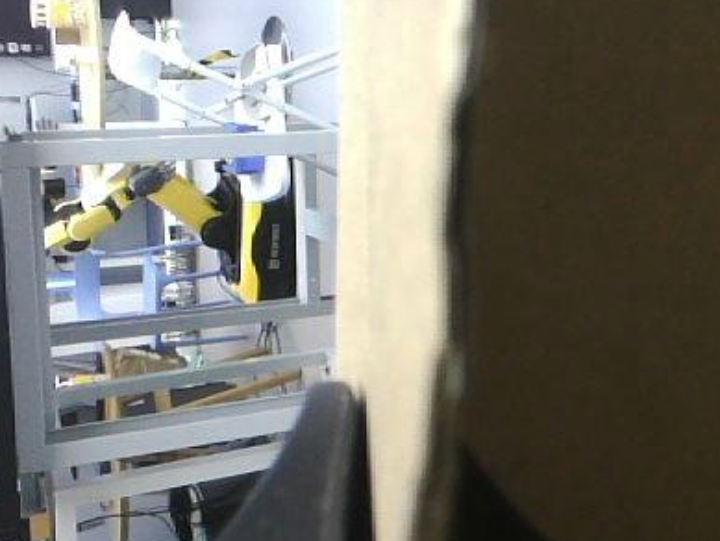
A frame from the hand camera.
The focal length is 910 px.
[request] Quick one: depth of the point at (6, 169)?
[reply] 1.13 metres.
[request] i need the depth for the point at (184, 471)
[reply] 1.44 metres.
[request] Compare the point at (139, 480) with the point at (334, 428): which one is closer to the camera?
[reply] The point at (334, 428).
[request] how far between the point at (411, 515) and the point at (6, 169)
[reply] 1.14 metres.
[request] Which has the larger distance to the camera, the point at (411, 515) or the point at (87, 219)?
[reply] The point at (87, 219).
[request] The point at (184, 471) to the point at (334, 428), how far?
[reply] 1.39 metres.
